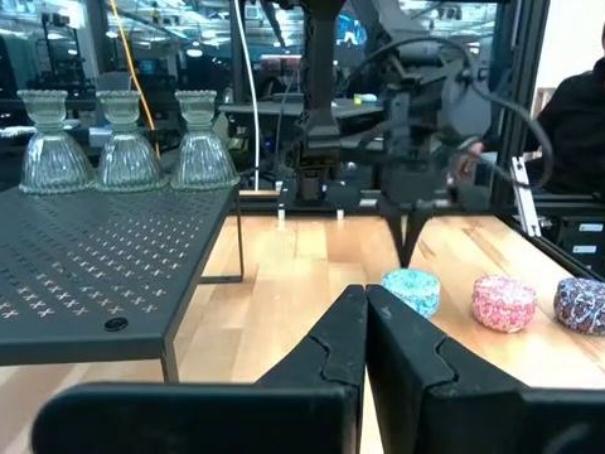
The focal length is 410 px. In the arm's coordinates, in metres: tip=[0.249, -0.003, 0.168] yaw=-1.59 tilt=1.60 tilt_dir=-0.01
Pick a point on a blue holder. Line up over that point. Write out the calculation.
Blue holder: pixel (411, 284)
Spot straight below the gripper: (351, 446)
Offset right in the picture ≈ 0.085 m
Offset up in the picture ≈ 0.299 m
Picture right, in the arm's axes = (cos(yaw), sin(yaw)) = (cos(-1.59), sin(-1.59)) = (-0.019, -1.000)
Picture up, in the arm's axes = (-sin(yaw), cos(yaw)) = (1.000, -0.019)
Move = offset right × picture right + offset up × picture up = 0.085 × (-0.019, -1.000) + 0.299 × (1.000, -0.019) = (0.297, -0.091) m
New position = tip + move = (0.249, -0.003) + (0.297, -0.091) = (0.546, -0.094) m
Length of the move = √(0.297² + (-0.091)²) = 0.311 m
Lined up to begin with (within 0.02 m)? 0.311 ≥ 0.02, so no
